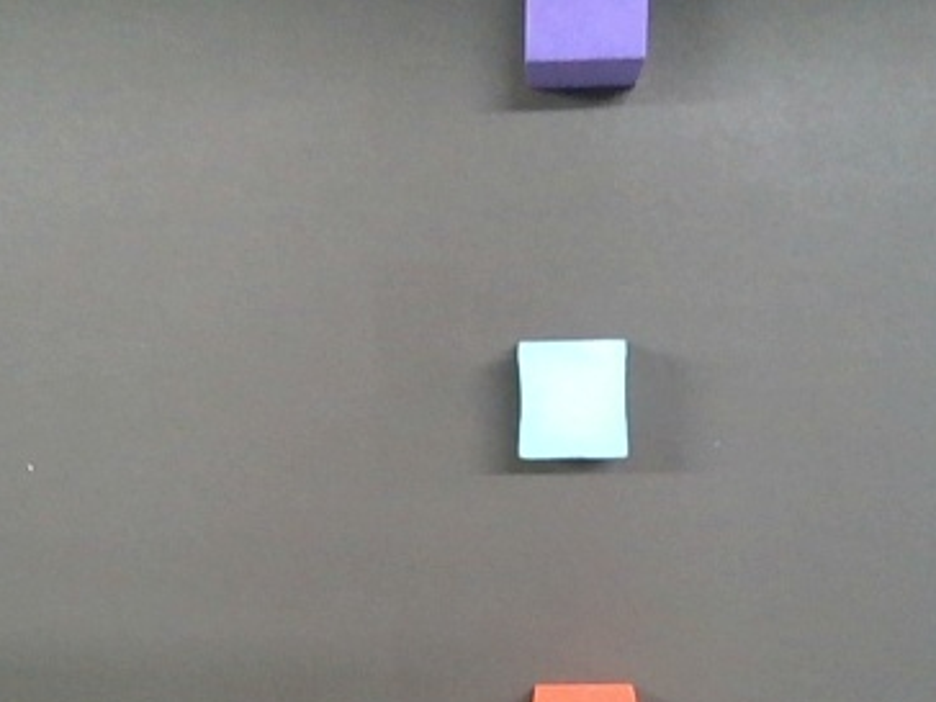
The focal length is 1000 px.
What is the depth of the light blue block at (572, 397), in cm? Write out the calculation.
Physical span ≈ 6.4 cm
Endpoints: (571, 340), (574, 458)
Span in the image = √((574 − 571)² + (458 − 340)²) = 118 px
Distance from the camera = focal length × physical span / span in the image = 1000 × 6.4 / 118 = 54.2 cm
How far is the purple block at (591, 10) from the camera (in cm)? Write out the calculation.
Physical span ≈ 6.1 cm
Endpoints: (525, 10), (646, 10)
Span in the image = 646 − 525 = 121 px
Distance from the camera = focal length × physical span / span in the image = 1000 × 6.1 / 121 = 50.4 cm
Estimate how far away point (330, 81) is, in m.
0.58
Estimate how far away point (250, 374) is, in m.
0.61
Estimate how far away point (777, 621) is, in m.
0.59
